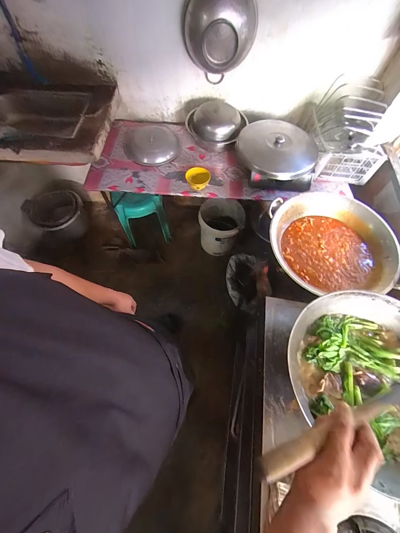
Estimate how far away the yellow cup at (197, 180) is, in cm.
103.2
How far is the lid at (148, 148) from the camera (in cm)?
114.4
